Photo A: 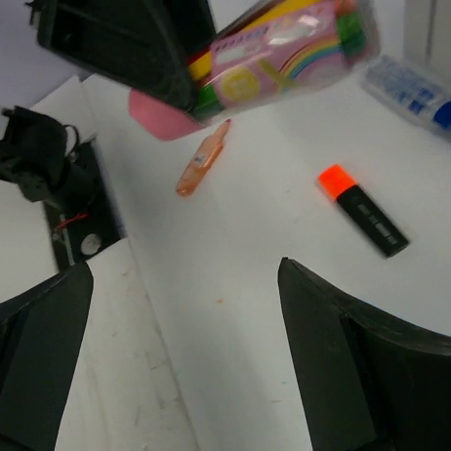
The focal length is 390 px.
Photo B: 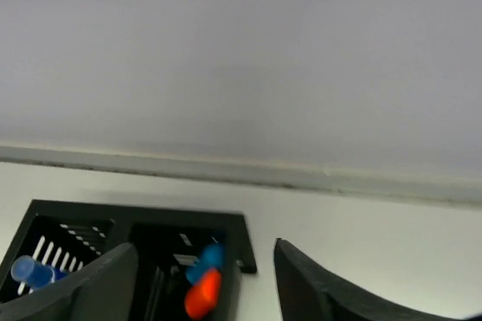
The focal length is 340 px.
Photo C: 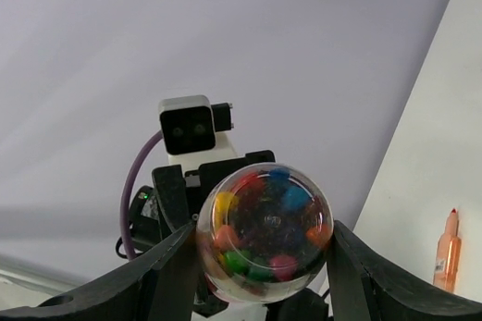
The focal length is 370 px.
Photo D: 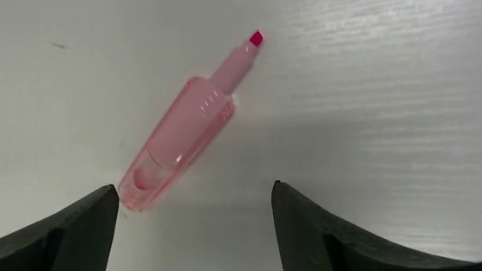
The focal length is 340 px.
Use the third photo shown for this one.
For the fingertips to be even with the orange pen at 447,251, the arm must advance 10.8 cm.
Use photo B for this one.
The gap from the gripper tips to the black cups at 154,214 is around 12.6 cm.
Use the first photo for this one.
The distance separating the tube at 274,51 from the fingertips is 9.5 cm.
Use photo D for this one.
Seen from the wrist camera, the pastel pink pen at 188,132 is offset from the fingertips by 0.3 cm to the left.
